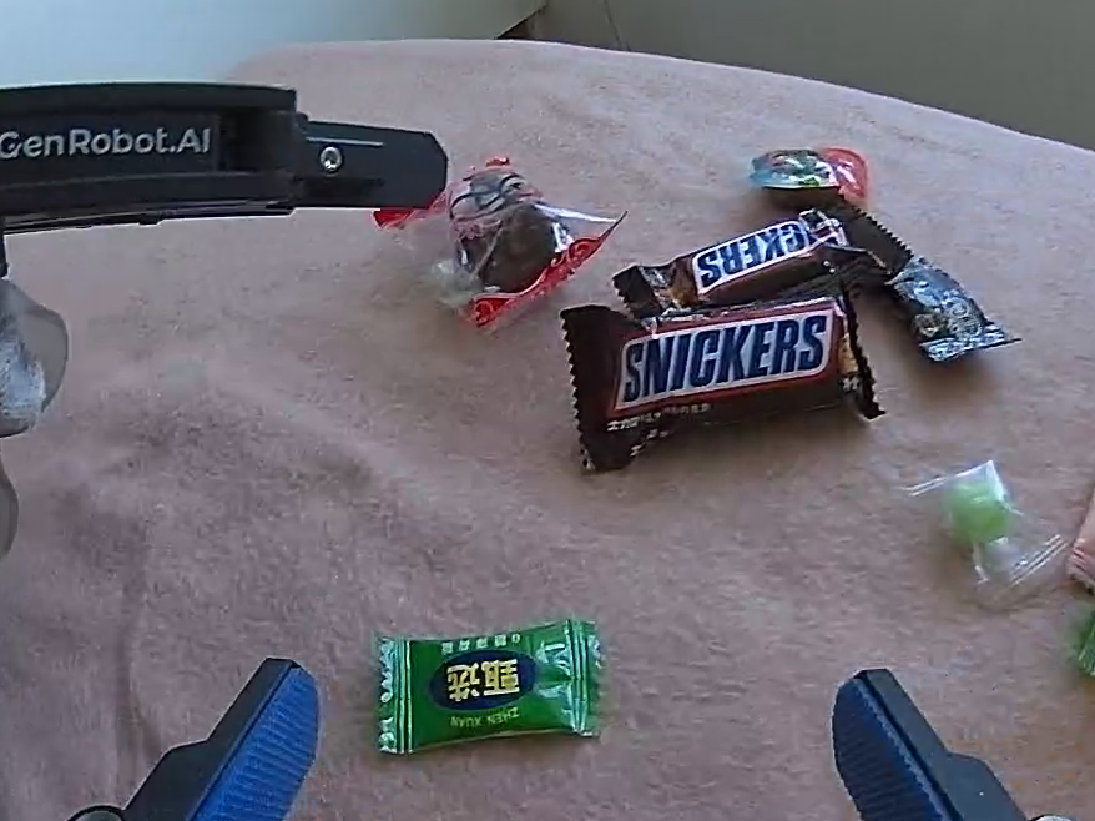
[request] From end to end, how long is the green candy seen at (x=534, y=681)? In cm, please. Format: JSON
[reply] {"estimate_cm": 4.7}
[request] For my depth test, please say which of the small dark packet seen at (x=721, y=366) and the green candy seen at (x=534, y=681) is the farther object. Format: JSON
[reply] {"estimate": "small dark packet"}
